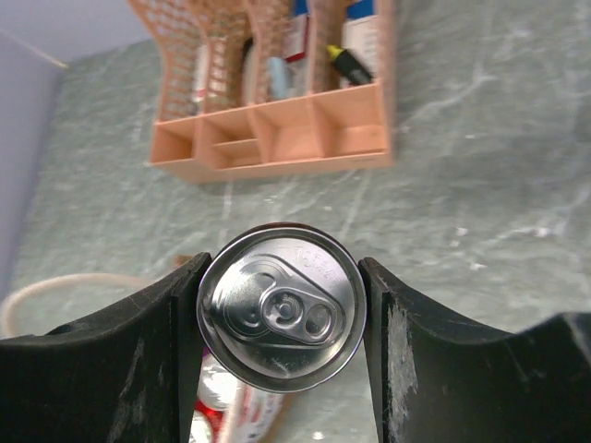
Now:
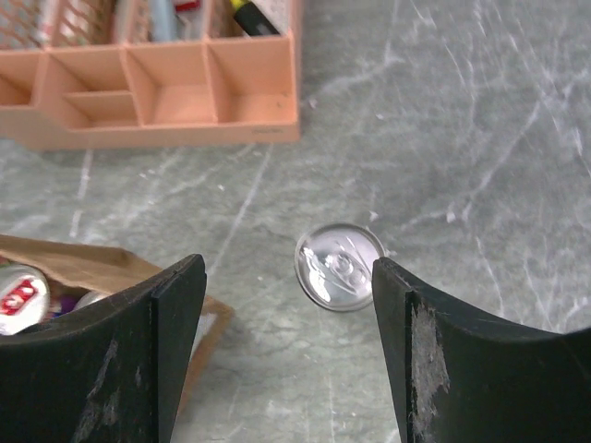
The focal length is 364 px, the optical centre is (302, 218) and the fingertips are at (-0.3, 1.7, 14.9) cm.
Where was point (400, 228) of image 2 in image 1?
[488, 243]
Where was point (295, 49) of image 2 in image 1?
[383, 90]
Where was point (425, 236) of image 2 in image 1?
[514, 251]
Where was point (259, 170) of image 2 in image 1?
[358, 192]
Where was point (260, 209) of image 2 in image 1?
[361, 226]
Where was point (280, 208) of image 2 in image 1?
[377, 225]
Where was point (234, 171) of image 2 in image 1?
[338, 194]
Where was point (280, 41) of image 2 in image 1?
[370, 87]
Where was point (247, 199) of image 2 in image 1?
[348, 218]
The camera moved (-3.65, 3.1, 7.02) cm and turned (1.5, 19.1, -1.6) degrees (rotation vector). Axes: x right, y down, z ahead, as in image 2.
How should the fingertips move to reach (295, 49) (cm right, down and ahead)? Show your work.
Same point in image 1: (383, 90)
Lens distortion: small
With the camera's turn undone = (383, 90) rotated by (-1.5, -19.1, 1.6) degrees = (263, 104)
Disparity in y = 104 - 49 = 55 px
Pixels from centre = 104 - 218 = -114 px
Depth = (focal length * move down - pixels from centre * move ahead) / disparity = (364 * 3.1 - (-114) * 7.02) / 55 = (1128.4 - (-800.28)) / 55 = 1928.68 / 55 = 35.1 cm
Right of the camera ≈ -0.7 cm
Down from the camera ≈ -16.5 cm
Offset = (right, down, depth) - fingertips = (-0.7, -16.5, 35.1) - (-0.3, 1.7, 14.9) = (-0.4, -18.2, 20.2) cm
Between the fingers? no
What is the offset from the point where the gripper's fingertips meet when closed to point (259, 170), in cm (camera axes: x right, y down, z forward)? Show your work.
Same point in image 1: (358, 192)
Lens distortion: small
With the camera's turn undone = (358, 192) rotated by (-1.5, -19.1, 1.6) degrees = (236, 201)
Disparity in y = 201 - 170 = 31 px
Pixels from centre = 201 - 218 = -17 px
Depth = (focal length * move down - pixels from centre * move ahead) / disparity = (364 * 3.1 - (-17) * 7.02) / 31 = (1128.4 - (-119.34)) / 31 = 1247.74 / 31 = 40.2 cm
Right of the camera = (x - centre x) * depth / focal length = (259 - 302) * 40.2 / 364 = -4.7 cm
Down from the camera = (y - centre y) * depth / focal length = (170 - 218) * 40.2 / 364 = -5.3 cm
Offset = (right, down, depth) - fingertips = (-4.7, -5.3, 40.2) - (-0.3, 1.7, 14.9) = (-4.4, -7.0, 25.3) cm
Between the fingers? no
